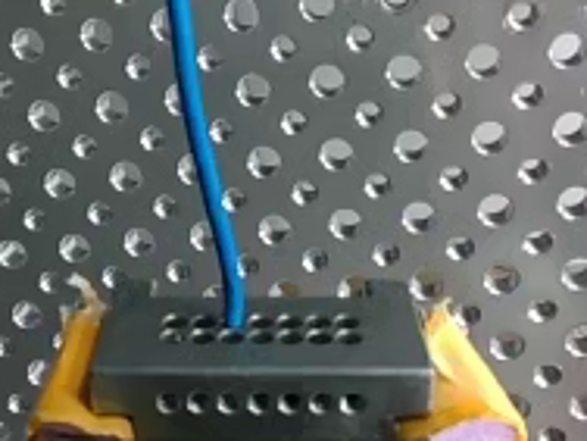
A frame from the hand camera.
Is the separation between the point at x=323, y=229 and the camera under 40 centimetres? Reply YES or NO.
YES.
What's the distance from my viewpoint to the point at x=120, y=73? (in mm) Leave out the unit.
253
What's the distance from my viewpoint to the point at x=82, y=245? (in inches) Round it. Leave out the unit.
11
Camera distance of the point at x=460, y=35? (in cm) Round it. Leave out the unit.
24
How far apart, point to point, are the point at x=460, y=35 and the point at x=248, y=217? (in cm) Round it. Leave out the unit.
8
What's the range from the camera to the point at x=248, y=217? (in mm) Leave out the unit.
263
